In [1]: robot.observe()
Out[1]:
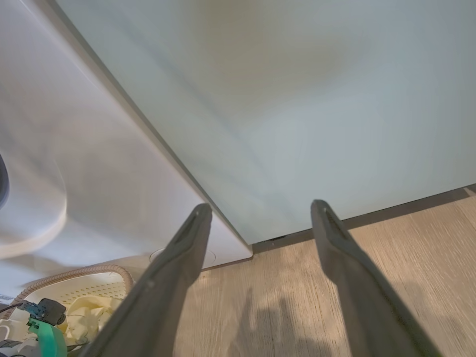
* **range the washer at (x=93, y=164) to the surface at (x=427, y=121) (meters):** 0.35
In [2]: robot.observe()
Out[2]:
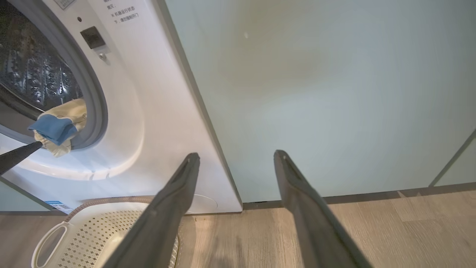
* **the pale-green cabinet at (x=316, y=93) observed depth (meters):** 0.24
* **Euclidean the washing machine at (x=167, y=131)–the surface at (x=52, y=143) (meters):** 0.24
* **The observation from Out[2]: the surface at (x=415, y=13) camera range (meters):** 0.17
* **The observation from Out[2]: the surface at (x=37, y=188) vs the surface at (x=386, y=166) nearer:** surface at (x=386, y=166)
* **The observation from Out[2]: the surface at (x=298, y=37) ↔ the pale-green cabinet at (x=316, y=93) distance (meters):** 0.08
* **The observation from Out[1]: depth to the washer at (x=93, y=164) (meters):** 0.26
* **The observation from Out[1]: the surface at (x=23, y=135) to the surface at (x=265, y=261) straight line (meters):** 0.40
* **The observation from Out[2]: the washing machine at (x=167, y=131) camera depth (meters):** 0.30
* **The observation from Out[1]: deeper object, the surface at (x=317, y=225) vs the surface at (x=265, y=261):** surface at (x=265, y=261)
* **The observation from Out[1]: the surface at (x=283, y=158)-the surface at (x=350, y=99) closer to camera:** surface at (x=350, y=99)
